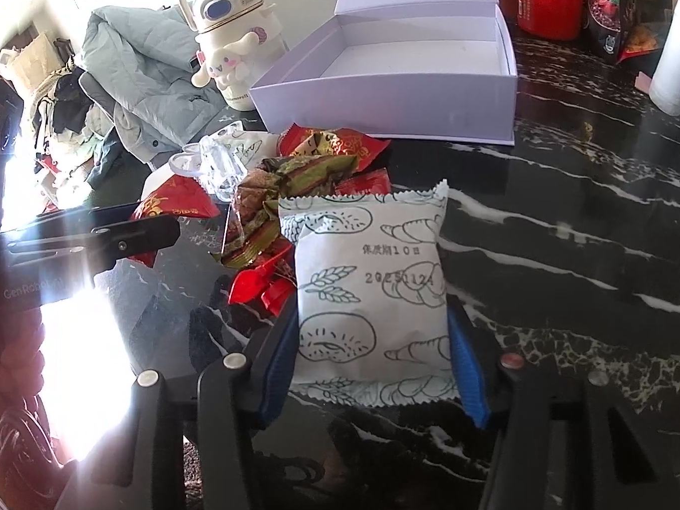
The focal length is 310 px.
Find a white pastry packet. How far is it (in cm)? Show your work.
Position in the image: (370, 279)
Edge pixels: (298, 301), (445, 291)
Size in the image = √((445 − 298)² + (301 − 291)²) = 147 px
True size ≈ 5.2 cm
Depth = focal length × true size ÷ size in the image = 310 × 5.2 ÷ 147 = 11.0 cm
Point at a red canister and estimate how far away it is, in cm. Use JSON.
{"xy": [554, 1], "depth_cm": 27.8}
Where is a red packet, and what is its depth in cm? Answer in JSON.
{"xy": [181, 196], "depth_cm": 16.3}
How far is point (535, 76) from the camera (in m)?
0.272
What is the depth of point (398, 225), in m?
0.119
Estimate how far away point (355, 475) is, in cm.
10.9
